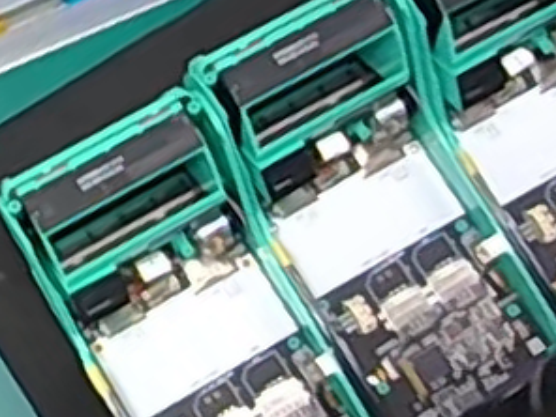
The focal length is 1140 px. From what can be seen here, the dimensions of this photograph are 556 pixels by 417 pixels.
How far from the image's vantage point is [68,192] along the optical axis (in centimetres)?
35.7

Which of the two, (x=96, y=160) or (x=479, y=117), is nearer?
(x=96, y=160)

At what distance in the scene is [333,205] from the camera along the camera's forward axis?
425mm

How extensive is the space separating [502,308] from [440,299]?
22 mm

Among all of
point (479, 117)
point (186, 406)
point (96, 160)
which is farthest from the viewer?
point (479, 117)

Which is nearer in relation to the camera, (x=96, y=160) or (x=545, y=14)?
(x=96, y=160)

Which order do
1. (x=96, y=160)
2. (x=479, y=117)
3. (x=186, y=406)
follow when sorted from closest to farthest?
(x=96, y=160) < (x=186, y=406) < (x=479, y=117)

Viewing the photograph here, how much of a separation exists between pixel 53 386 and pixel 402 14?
7.09 inches

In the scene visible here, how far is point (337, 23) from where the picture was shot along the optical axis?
0.385 meters

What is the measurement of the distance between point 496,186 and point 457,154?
0.024 metres

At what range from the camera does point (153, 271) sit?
390 millimetres

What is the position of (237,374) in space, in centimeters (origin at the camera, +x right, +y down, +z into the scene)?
(-1.4, 5.9, 40.4)

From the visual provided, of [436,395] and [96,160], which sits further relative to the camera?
[436,395]

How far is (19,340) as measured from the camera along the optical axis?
411 mm

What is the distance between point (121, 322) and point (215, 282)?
3.7 centimetres

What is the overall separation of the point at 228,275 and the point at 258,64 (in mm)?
80

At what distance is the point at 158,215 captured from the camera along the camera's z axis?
405mm

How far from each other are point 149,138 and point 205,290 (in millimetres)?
70

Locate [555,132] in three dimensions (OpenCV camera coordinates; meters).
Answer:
(0.103, -0.028, 0.446)

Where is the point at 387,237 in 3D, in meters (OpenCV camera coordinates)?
(0.040, 0.011, 0.425)

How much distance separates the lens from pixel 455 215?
1.415ft

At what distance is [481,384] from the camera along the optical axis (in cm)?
41.1

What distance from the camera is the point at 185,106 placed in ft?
1.238
